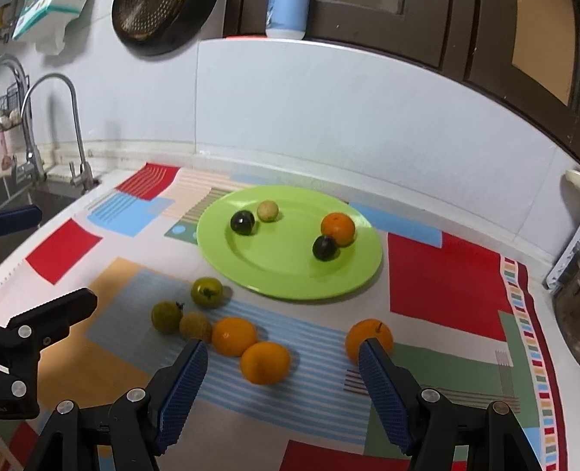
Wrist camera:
Query: How far is point 325,385 from where the picture was taken? Report lengths in centimeters. Just the number.
Result: 18.0
Query: Is the gap between the camera and the green plate at 287,274 smaller than 20 cm?
Result: Nope
Query: How far away does point 154,127 sit from the point where this was shot? Report lengths in centimeters. Just the number.
Result: 42.5
Query: Of the two, point 458,219 and point 108,111, which one is farther back?
Result: point 108,111
Query: Estimate, in the real 3D scene, the distance from the green plate at 287,274 to point 108,111. Report lengths in centimeters. Just the number.
Result: 51.3
Query: Is point 258,293 at less than 50 cm from the camera?
Result: Yep
Query: Which of point 147,292 and point 159,409 is at the greater distance from the camera?
Result: point 147,292
